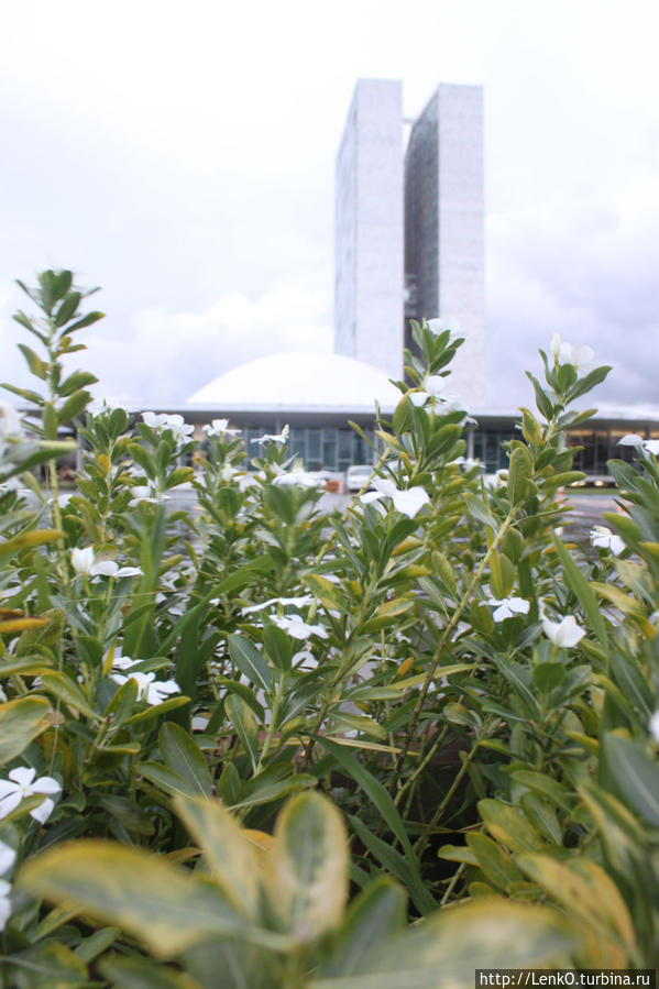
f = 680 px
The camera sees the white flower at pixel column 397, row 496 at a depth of 41 cm.
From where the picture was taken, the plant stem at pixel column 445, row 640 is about 43 cm away.
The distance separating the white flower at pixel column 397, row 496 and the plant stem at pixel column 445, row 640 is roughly 10 cm.
